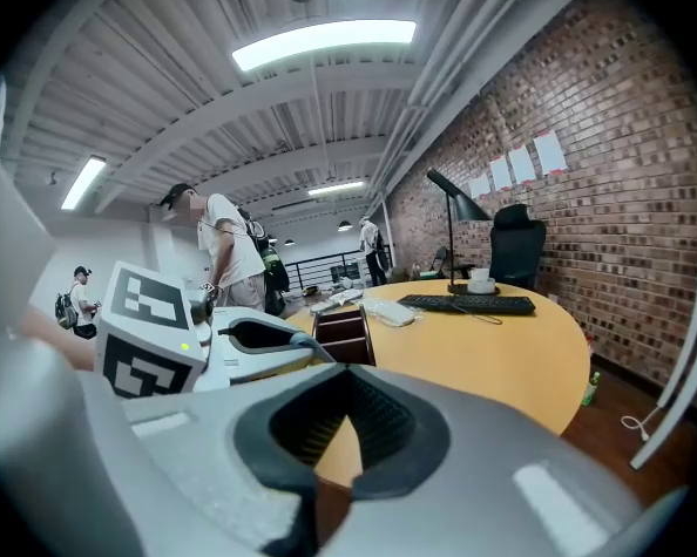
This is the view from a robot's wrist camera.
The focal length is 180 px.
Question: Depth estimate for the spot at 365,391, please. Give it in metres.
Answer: 0.085 m

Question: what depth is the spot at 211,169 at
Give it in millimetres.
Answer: 2487 mm

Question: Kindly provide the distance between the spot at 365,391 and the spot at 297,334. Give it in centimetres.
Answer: 13.0 cm

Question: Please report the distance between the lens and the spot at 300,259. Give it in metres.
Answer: 4.710 m

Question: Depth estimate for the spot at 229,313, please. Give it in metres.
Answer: 0.175 m

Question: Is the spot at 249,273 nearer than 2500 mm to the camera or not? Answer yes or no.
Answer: Yes

